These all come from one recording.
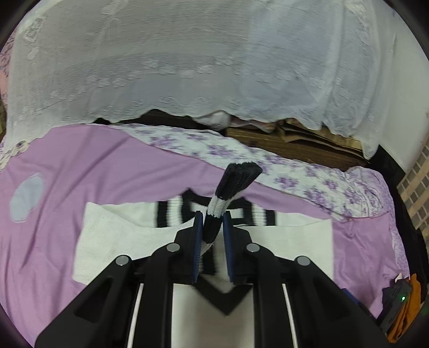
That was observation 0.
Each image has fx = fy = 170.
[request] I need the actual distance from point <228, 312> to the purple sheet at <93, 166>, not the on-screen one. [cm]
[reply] Looks like 40.4 centimetres.
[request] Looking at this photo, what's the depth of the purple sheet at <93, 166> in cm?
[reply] About 32.2 centimetres.
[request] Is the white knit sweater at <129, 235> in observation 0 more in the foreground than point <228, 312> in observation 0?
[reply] No
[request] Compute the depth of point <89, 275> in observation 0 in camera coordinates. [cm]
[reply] Around 16.5 centimetres.
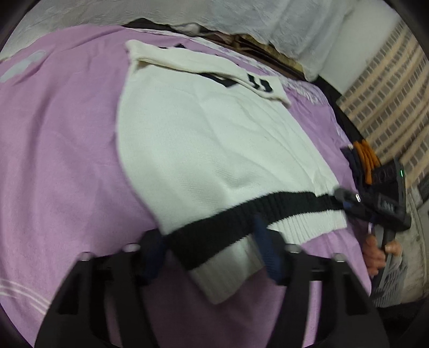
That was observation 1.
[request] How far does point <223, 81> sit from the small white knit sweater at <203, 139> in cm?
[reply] ~20.2 centimetres
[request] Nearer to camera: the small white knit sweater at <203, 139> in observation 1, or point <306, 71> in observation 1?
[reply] The small white knit sweater at <203, 139> in observation 1, by the look of it.
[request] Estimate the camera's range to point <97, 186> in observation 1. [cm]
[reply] 9.7 centimetres.
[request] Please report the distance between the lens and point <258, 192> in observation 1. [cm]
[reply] It's about 13.5 centimetres away.
